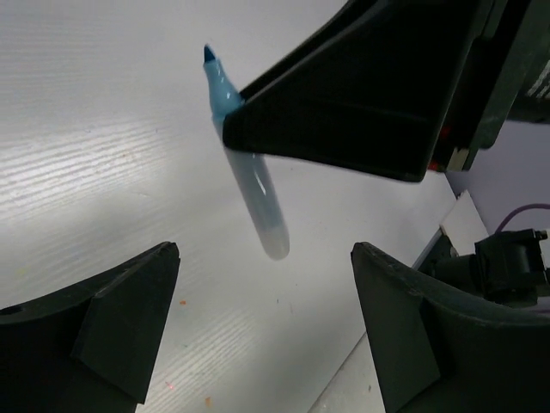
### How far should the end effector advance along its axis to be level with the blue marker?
Roughly 2.1 cm ahead of the tips.

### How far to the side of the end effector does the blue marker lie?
0.5 cm to the left.

